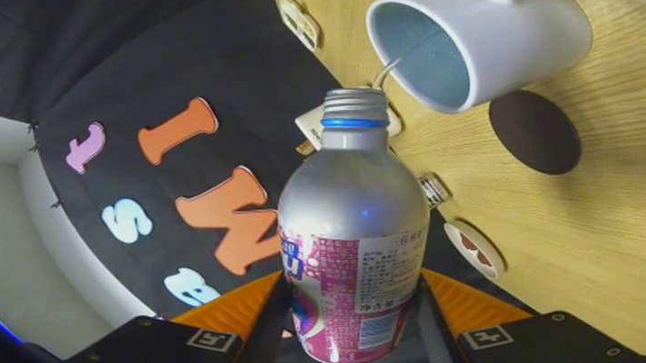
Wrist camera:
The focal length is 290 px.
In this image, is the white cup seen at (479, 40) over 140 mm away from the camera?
Nope
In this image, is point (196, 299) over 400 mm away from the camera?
Yep
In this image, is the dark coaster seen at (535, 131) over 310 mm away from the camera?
Nope
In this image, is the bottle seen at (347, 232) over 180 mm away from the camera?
Nope
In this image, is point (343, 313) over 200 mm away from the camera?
Nope
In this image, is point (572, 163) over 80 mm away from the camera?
Yep
